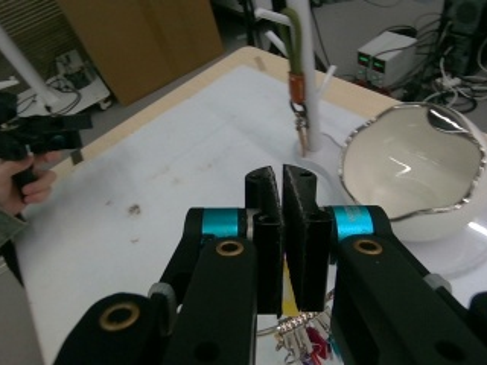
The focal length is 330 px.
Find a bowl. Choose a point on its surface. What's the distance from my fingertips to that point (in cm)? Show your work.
Where the fingertips would meet: at (269, 201), depth ≈ 11.2 cm
Bowl: at (414, 171), depth ≈ 36.2 cm
Ahead = object depth − fingertip depth = 36.2 − 11.2 = 25.0 cm
Right of the fingertips ≈ 17.9 cm
Down from the fingertips ≈ -1.8 cm
Total distance = √(ahead² + right² + down²) = √(25.0² + 17.9² + (-1.8)²) = 30.8 cm
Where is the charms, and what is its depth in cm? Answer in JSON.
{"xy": [302, 339], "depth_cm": 30.5}
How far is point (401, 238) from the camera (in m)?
0.300
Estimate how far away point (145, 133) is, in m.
0.601
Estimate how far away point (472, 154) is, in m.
0.284
